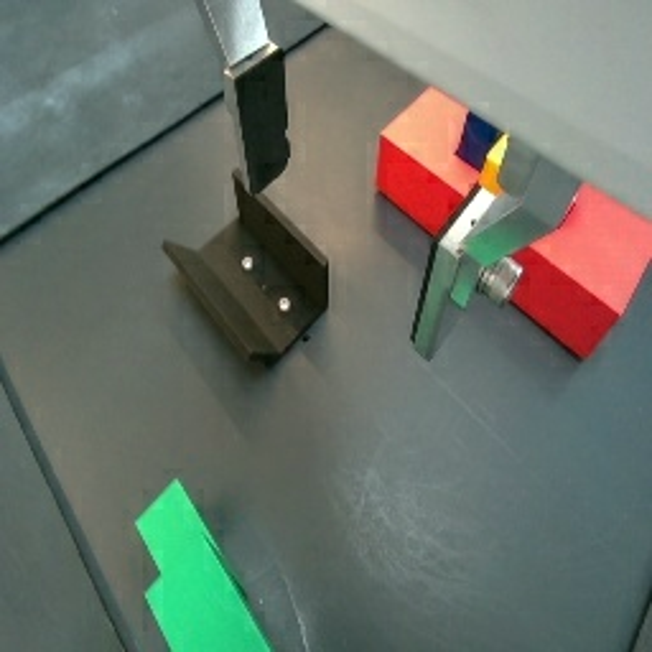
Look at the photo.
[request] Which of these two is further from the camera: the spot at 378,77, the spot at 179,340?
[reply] The spot at 378,77.
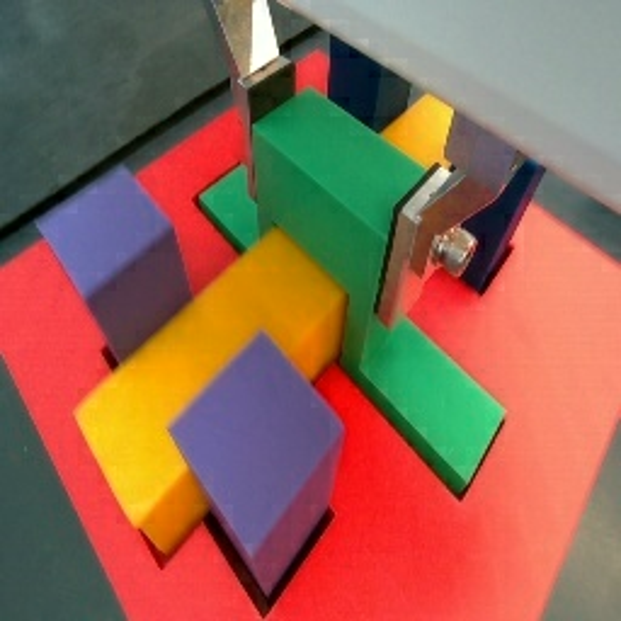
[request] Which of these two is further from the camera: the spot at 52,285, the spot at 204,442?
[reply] The spot at 52,285.
